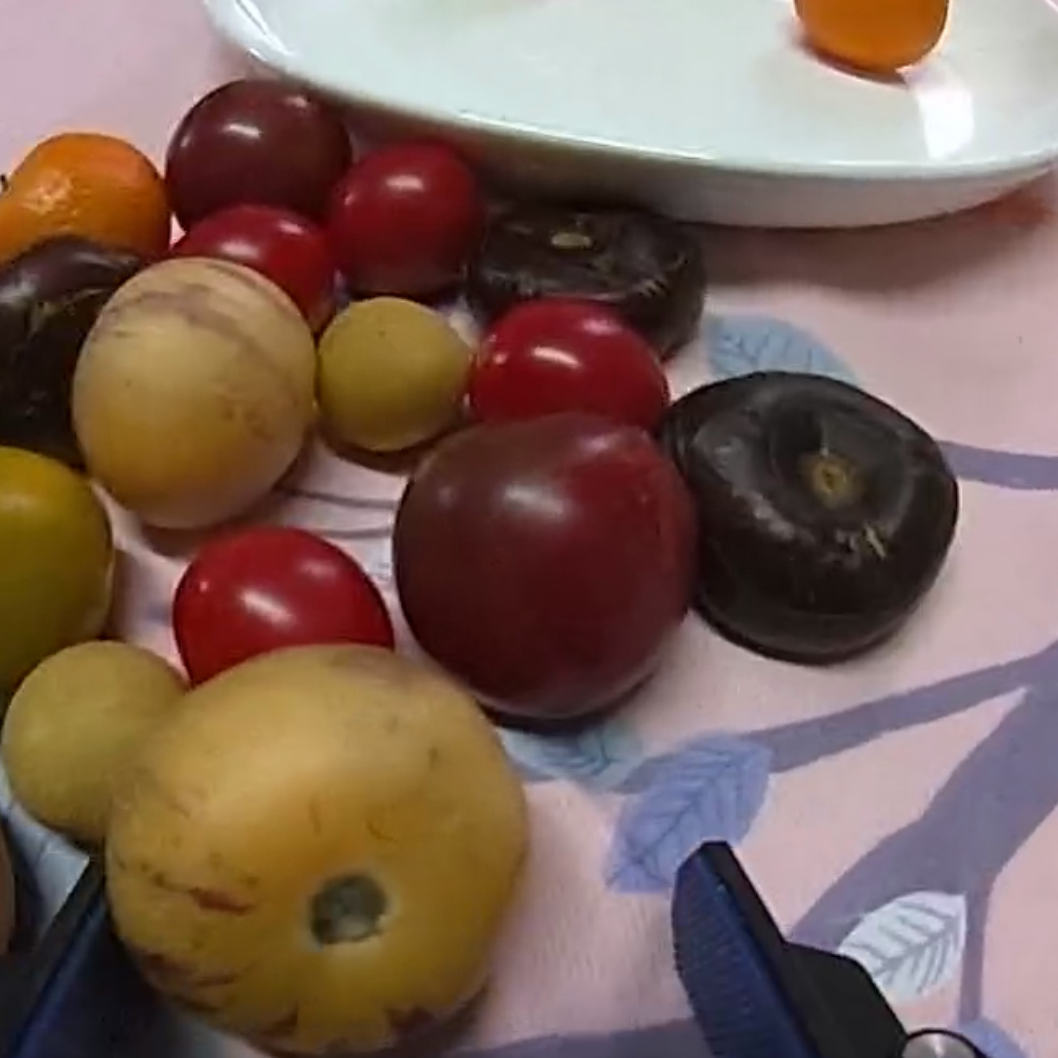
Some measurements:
Input: Suppose the image were accidentally flipped left-to-right. On which side of centre would the smooth yellow-orange fruit seen at (314,857) then be, right or left?
Output: right
Input: Suppose the smooth yellow-orange fruit seen at (314,857) gets bumped rightward in the photo. Does that move it toward the centre?
Output: yes
